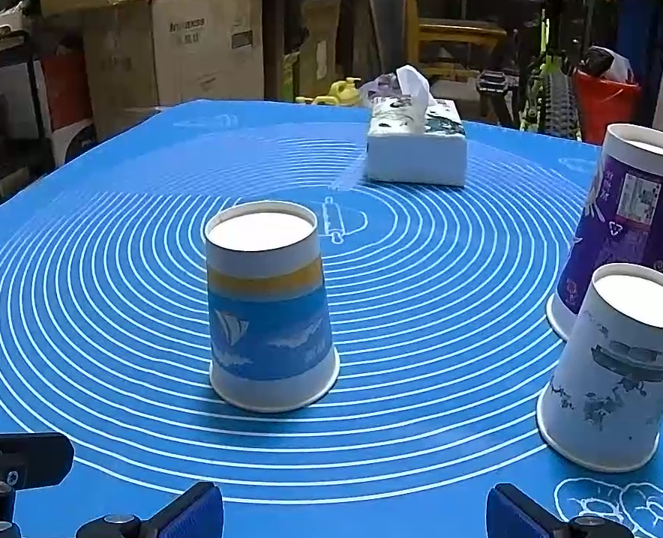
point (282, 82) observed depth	154.2 cm
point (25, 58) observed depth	109.2 cm
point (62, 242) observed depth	44.2 cm
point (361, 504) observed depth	22.0 cm
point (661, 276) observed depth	22.6 cm
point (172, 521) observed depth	10.0 cm
